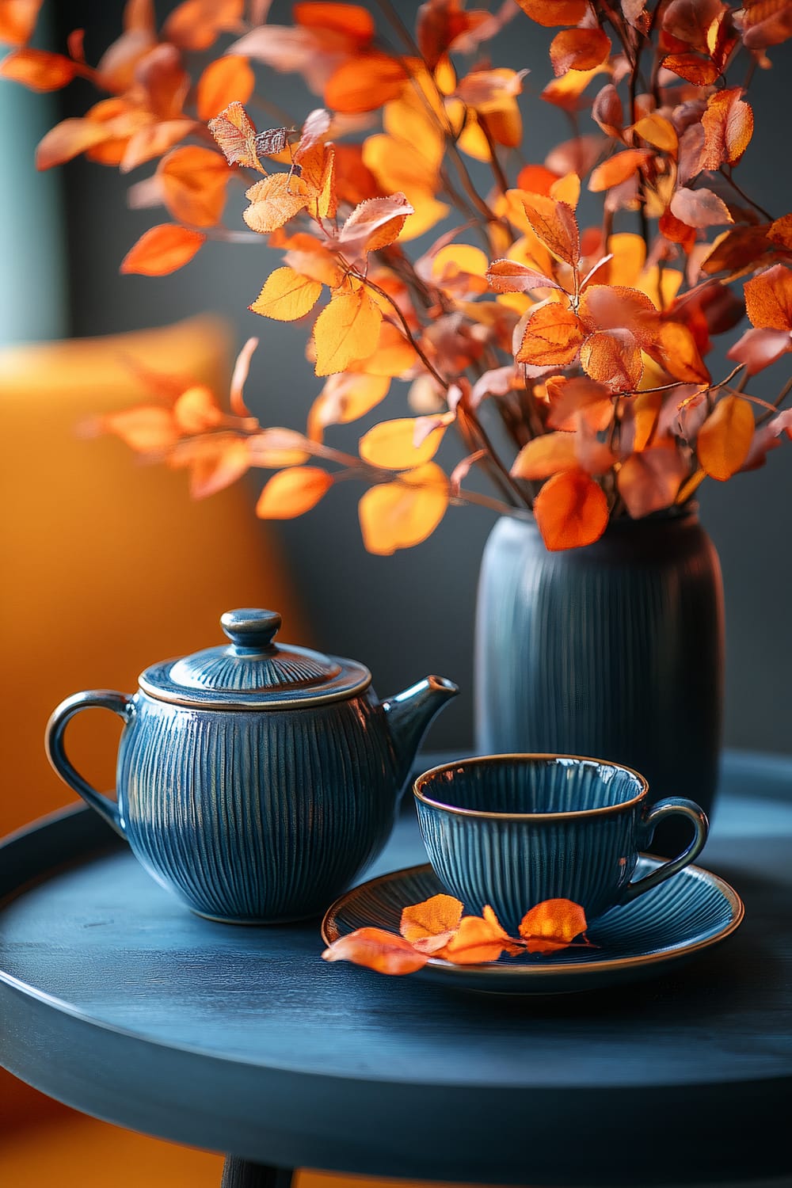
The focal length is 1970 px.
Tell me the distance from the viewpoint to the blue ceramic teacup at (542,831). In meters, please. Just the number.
0.679
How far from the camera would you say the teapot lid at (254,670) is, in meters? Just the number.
0.749
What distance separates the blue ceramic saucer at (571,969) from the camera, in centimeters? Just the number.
66.7
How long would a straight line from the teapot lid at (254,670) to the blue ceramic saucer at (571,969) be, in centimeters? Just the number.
17.1
